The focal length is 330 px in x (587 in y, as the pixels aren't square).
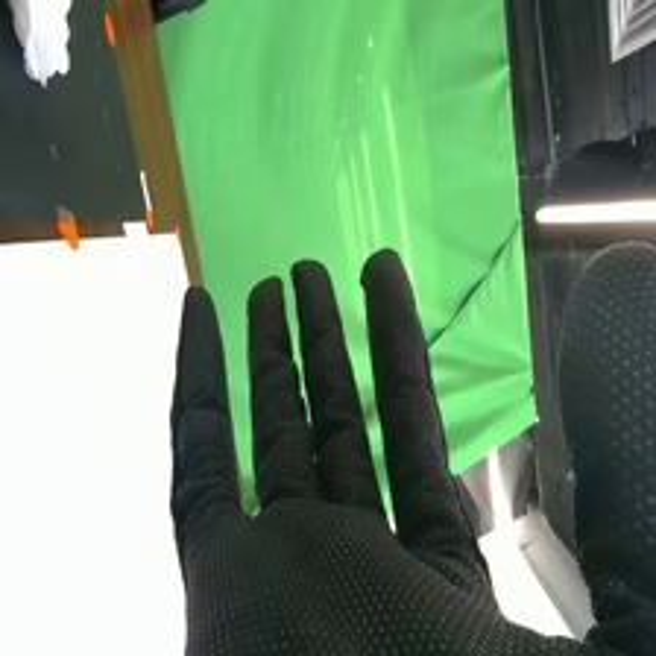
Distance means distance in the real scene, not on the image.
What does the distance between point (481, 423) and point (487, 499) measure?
7.930 ft

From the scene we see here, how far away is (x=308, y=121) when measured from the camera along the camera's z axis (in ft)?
4.31

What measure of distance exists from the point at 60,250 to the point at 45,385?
5.9 cm

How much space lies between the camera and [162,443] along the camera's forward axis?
32.6 centimetres

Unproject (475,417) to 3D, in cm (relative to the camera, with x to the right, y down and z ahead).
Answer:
(63.7, 22.7, 145.4)

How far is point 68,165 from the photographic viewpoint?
0.26 metres

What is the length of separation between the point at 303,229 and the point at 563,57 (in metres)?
2.28

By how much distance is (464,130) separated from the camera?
1.37 m

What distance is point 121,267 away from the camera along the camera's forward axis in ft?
1.00

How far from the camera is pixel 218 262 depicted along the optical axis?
134.7 cm

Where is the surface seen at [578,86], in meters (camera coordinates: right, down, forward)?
(1.733, -0.946, 2.299)

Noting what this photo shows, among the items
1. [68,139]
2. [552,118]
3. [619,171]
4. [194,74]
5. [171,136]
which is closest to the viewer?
[68,139]

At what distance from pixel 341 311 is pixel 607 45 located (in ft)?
6.76

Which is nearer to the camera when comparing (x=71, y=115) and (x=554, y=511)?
(x=71, y=115)

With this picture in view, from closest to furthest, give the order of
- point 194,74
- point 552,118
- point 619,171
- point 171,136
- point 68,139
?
1. point 68,139
2. point 171,136
3. point 194,74
4. point 619,171
5. point 552,118

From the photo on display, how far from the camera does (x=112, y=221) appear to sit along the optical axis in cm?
30.3

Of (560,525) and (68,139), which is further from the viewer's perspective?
(560,525)

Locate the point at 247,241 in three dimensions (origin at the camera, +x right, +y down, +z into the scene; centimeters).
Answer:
(-34.0, -19.3, 134.3)

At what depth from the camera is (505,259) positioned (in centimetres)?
141.5

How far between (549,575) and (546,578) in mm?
32

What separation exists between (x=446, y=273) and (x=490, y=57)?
0.53m

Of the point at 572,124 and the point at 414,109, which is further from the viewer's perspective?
the point at 572,124

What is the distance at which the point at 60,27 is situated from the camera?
23.1 cm
